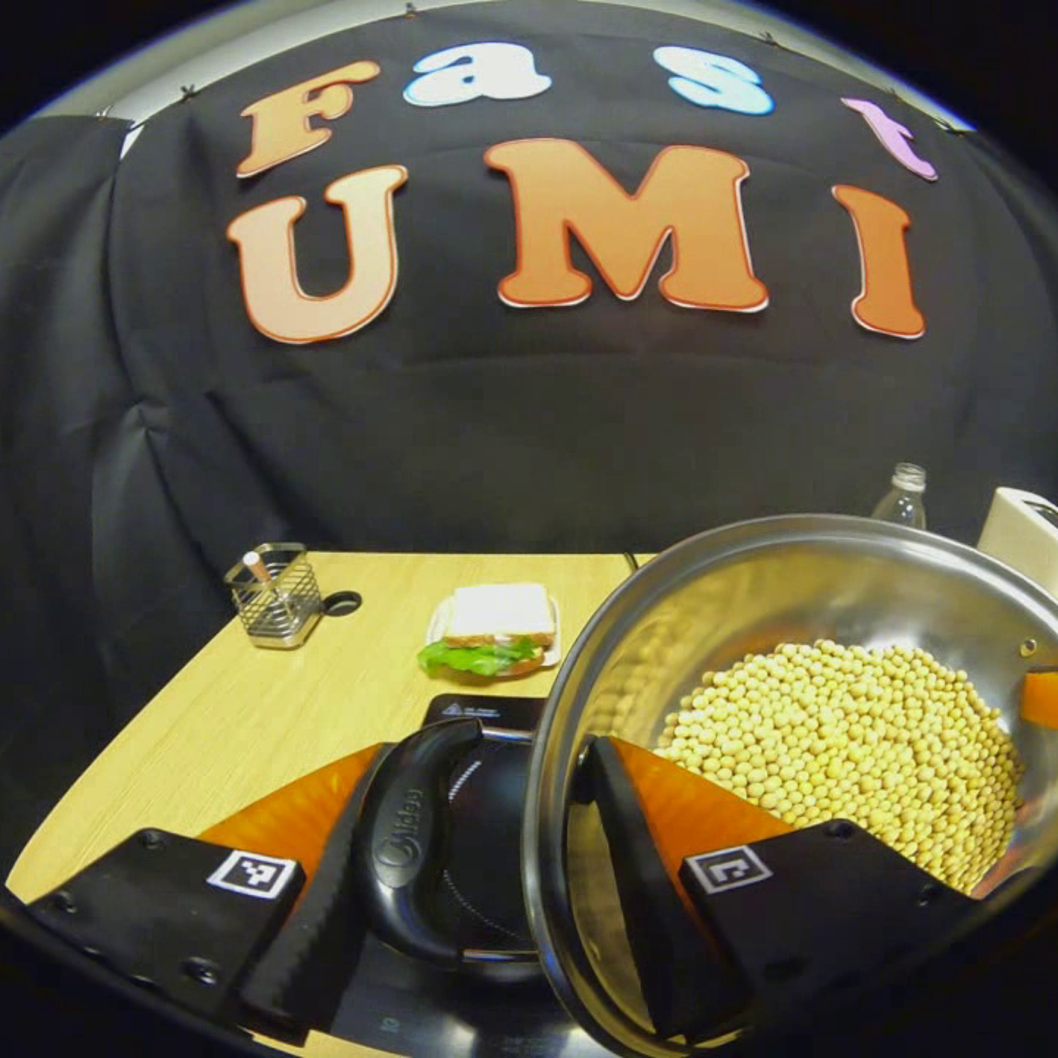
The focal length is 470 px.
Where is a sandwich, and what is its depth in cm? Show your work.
Position in the image: (500, 629)
Endpoints: (443, 629), (556, 629)
Apparent span = 556 − 443 = 113 px
True span ≈ 11.3 cm
Depth = focal length × true span ÷ apparent span = 470 × 11.3 ÷ 113 = 47.0 cm
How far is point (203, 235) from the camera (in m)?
0.522
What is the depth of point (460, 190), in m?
0.461
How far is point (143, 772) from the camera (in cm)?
31.2
